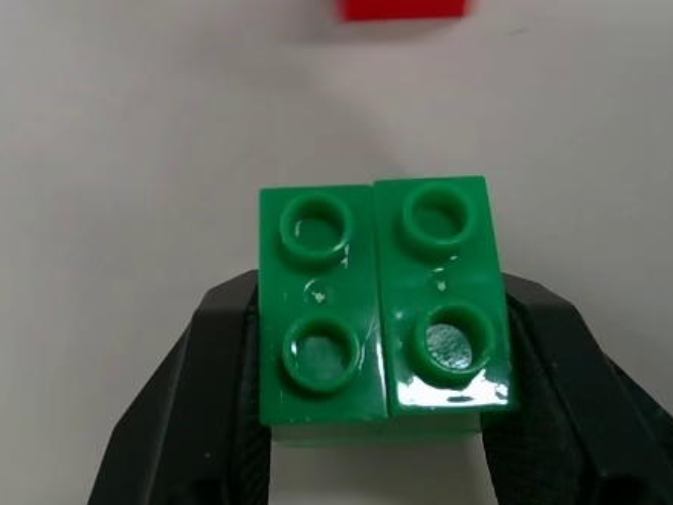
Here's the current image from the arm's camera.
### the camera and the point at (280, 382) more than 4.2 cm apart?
yes

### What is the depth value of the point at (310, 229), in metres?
0.084 m

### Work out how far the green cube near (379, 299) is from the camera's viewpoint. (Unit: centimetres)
7.8 cm

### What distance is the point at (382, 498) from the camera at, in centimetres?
8.8 cm

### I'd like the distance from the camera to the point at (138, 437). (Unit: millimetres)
64 mm

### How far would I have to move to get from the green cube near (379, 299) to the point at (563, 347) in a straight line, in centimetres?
2.3 cm

